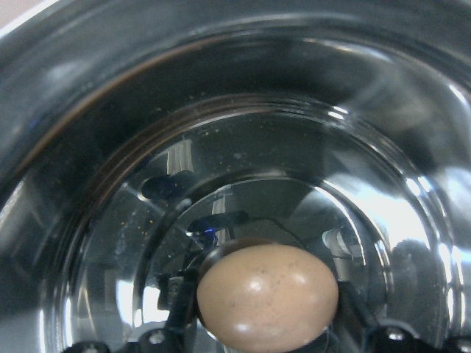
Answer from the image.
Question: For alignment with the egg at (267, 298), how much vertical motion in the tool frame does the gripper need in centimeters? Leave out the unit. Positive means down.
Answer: -1.5

